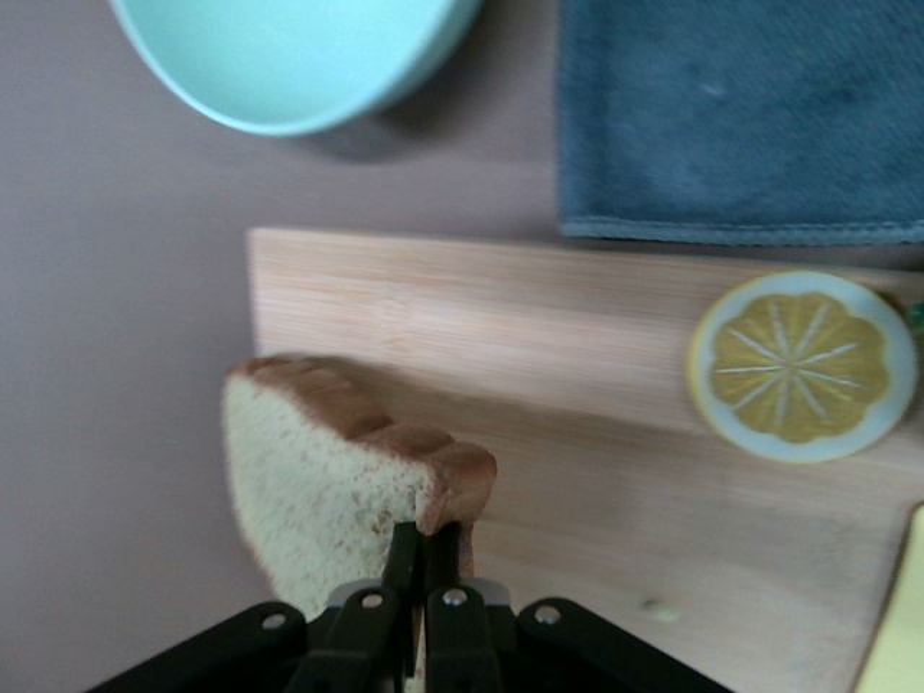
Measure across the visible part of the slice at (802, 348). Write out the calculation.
Real span ≈ 5.8 cm
Endpoints: (802, 272), (802, 461)
Apparent span = 461 - 272 = 189 px
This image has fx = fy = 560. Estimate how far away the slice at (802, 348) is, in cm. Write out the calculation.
Distance from the camera = focal length * real span / apparent span = 560 * 5.8 / 189 = 17.2 cm
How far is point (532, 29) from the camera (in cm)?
18.1
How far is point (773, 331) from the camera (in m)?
0.162
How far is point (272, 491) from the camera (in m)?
0.207
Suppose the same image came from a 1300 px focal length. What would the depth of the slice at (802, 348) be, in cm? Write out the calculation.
Distance from the camera = focal length * real span / apparent span = 1300 * 5.8 / 189 = 39.9 cm
